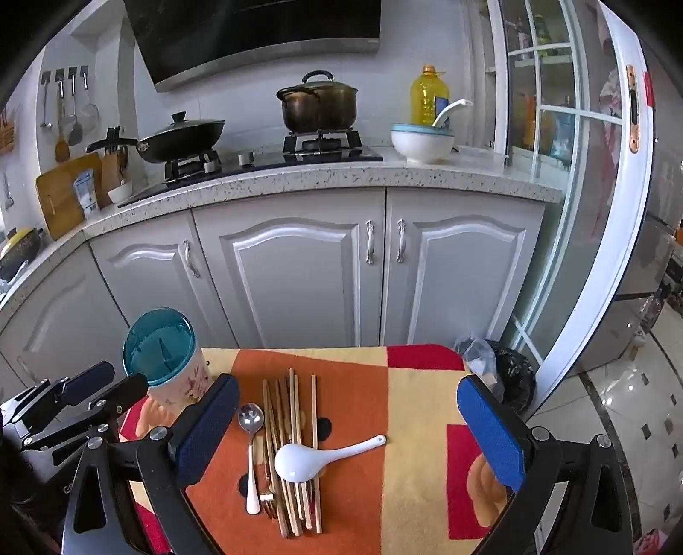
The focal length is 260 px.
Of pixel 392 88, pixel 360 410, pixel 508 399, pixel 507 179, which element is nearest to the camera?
pixel 360 410

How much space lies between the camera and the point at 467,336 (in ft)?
2.504

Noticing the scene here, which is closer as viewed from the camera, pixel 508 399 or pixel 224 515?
pixel 224 515

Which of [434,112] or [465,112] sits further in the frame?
[465,112]

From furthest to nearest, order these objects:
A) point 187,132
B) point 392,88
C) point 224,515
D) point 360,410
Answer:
point 392,88, point 187,132, point 360,410, point 224,515

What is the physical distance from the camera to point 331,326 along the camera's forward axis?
739mm

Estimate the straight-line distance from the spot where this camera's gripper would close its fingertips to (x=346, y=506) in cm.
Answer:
22.9

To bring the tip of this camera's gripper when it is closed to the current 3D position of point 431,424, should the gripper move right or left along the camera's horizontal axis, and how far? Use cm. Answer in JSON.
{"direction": "right", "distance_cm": 11.9}

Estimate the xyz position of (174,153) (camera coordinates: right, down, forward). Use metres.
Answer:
(-0.508, -0.452, 0.573)

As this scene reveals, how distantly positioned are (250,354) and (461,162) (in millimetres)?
658

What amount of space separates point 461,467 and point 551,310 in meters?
0.673

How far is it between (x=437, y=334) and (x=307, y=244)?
1.575 ft

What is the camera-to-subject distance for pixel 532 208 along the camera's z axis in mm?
510

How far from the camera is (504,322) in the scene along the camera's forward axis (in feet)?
2.486

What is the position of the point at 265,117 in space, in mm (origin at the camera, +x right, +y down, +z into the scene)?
(-309, -736, 816)

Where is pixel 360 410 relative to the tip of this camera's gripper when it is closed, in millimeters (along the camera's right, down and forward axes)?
(22, 114, 219)

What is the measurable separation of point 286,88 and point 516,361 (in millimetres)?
1011

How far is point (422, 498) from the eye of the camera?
24.0 centimetres

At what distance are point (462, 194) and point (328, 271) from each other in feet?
1.190

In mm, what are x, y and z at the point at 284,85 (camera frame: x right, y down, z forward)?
(-231, -841, 736)

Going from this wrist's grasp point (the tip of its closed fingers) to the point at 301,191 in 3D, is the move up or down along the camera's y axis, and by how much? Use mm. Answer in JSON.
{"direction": "up", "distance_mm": 265}

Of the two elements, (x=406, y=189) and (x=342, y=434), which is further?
(x=406, y=189)

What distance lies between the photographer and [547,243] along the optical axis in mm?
582

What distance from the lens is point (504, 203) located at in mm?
510

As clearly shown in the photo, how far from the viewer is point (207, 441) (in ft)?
0.252

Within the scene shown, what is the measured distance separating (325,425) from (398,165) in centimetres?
48.4

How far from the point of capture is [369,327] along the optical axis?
74.7 cm
